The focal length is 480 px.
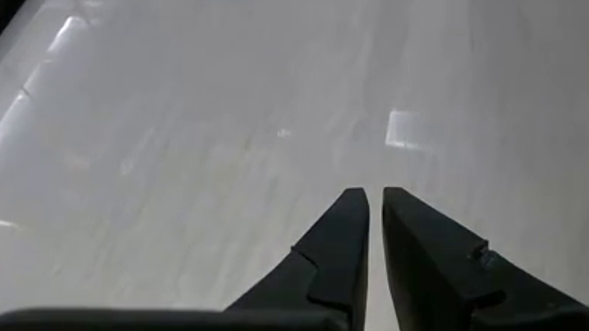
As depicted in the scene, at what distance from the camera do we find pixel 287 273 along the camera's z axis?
2.67 inches

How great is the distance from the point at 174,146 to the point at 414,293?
0.853ft

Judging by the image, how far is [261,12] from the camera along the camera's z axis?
36.1 centimetres

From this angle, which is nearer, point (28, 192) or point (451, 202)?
point (451, 202)

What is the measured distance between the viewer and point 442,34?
0.312 meters

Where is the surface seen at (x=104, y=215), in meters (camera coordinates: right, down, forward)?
(-0.116, 0.031, 0.307)

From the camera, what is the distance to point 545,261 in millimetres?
233

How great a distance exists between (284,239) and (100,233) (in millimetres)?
115

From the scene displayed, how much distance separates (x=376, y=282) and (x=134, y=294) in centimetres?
13.4

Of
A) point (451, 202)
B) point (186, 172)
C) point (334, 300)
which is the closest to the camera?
point (334, 300)

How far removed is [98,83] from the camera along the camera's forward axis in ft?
1.193

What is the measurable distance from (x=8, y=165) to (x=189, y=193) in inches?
5.56

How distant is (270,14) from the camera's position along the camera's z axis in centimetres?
35.8

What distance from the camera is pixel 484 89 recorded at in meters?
0.286

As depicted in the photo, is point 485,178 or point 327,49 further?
point 327,49

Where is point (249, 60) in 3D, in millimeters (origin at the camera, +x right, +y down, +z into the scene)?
(-31, -75, 341)

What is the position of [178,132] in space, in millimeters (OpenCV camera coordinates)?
(-76, -22, 324)

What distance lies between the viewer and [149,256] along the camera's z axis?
28.7 centimetres

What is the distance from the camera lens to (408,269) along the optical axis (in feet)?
0.275

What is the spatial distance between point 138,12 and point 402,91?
0.230 m

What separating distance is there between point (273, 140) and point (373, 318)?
0.123 metres

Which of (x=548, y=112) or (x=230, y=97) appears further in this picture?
(x=230, y=97)

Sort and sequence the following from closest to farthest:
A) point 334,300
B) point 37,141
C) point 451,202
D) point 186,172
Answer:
point 334,300, point 451,202, point 186,172, point 37,141
